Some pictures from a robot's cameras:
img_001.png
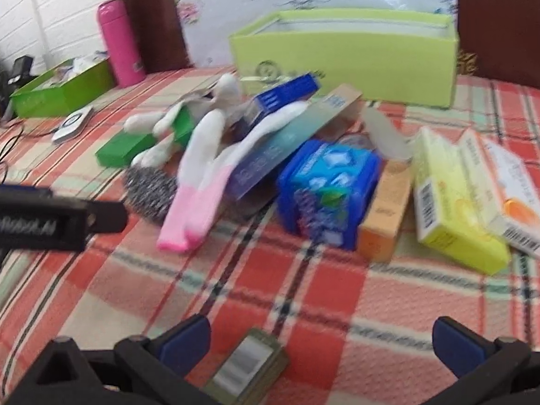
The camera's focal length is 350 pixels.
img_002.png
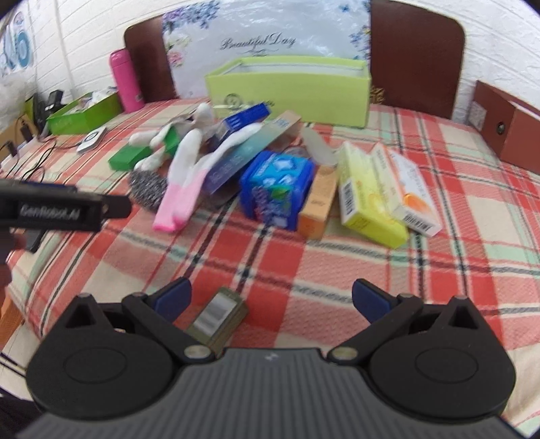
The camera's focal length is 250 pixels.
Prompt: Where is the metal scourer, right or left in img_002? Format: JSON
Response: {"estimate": "left"}

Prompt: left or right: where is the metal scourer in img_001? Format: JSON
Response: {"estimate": "left"}

